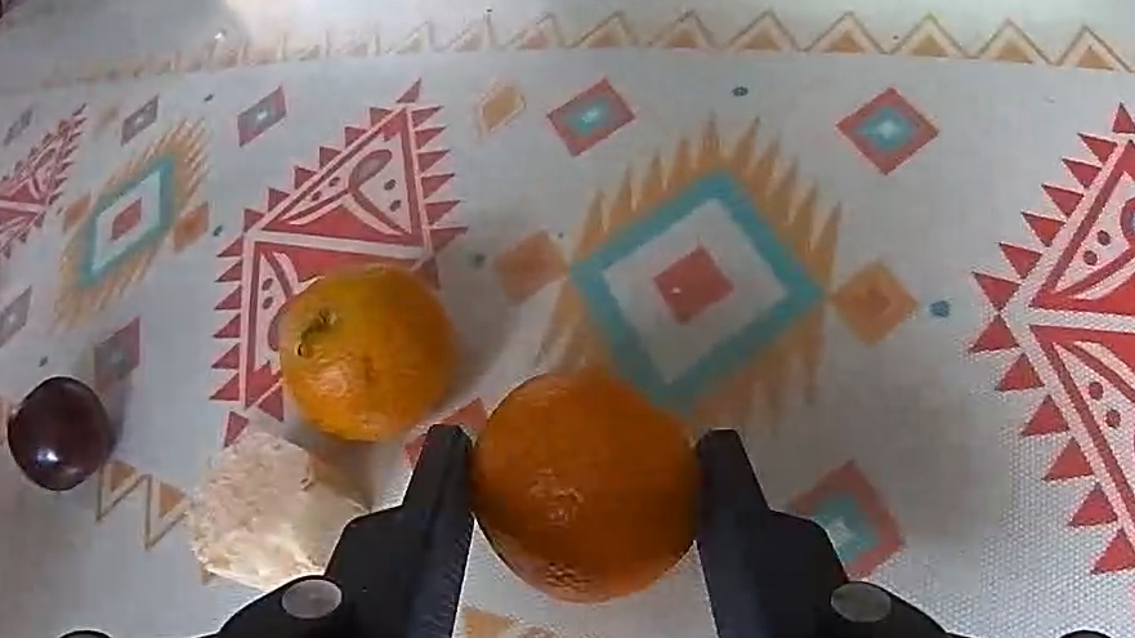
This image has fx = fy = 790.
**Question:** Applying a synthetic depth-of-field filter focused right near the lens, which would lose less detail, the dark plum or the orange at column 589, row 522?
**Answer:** the orange

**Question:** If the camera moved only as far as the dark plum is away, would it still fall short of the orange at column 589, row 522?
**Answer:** no

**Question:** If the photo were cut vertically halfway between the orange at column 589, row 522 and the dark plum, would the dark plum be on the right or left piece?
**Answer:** left

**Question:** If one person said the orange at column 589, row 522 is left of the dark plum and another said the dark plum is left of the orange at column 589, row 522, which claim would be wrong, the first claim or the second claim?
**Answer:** the first claim

